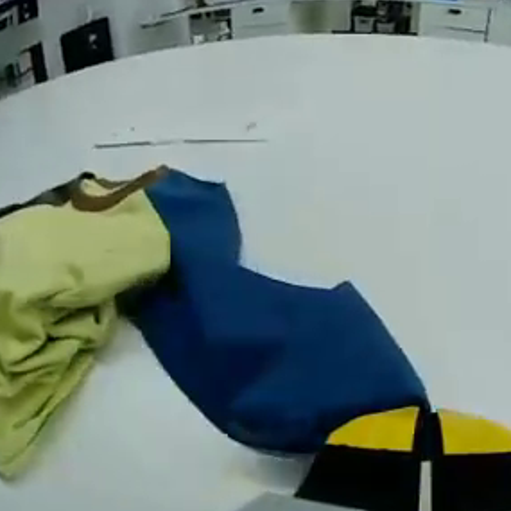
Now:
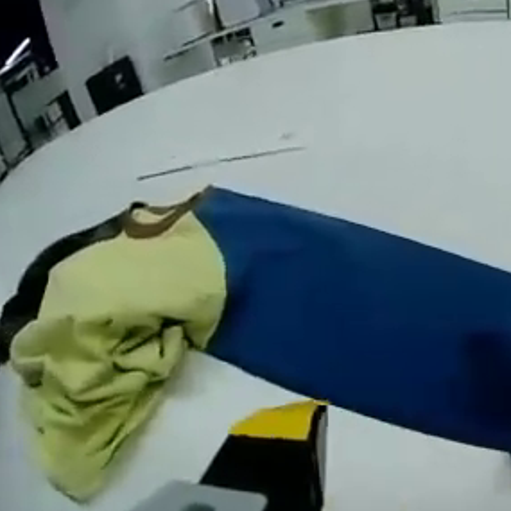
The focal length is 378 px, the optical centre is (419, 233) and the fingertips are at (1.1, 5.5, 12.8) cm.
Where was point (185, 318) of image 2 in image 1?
[121, 297]
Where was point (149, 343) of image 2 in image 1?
[84, 314]
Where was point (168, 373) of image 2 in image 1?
[99, 342]
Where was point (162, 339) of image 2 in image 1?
[97, 314]
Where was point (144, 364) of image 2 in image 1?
[77, 331]
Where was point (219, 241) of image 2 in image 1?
[167, 223]
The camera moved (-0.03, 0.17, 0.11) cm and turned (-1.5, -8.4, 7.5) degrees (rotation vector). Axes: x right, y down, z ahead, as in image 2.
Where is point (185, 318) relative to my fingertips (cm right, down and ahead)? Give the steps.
Match in image 1: (121, 297)
Lens distortion: too large to triangulate
Depth by eye ≈ 20.7 cm
Right of the camera ≈ -15.2 cm
Down from the camera ≈ 5.5 cm
From the fingertips = (right, down, depth) − fingertips = (-15.2, 5.5, 20.7) − (1.1, 5.5, 12.8) = (-16.3, 0.0, 7.9) cm
Between the fingers? no
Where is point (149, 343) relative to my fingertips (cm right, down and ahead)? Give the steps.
Match in image 1: (84, 314)
Lens distortion: too large to triangulate
Depth by eye ≈ 19.4 cm
Right of the camera ≈ -17.7 cm
Down from the camera ≈ 7.2 cm
From the fingertips = (right, down, depth) − fingertips = (-17.7, 7.2, 19.4) − (1.1, 5.5, 12.8) = (-18.8, 1.7, 6.6) cm
Between the fingers? no
